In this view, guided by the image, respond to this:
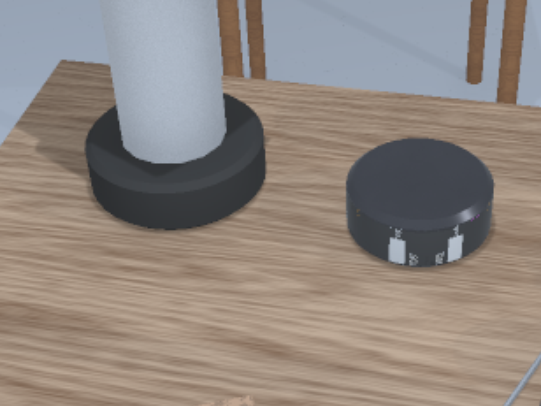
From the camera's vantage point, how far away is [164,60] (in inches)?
25.65

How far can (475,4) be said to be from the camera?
1.966 metres

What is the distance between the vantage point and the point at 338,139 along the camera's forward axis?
0.766 m

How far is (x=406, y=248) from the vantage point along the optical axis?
653 mm

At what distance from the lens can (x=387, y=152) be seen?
0.694m

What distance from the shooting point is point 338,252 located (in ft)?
2.230
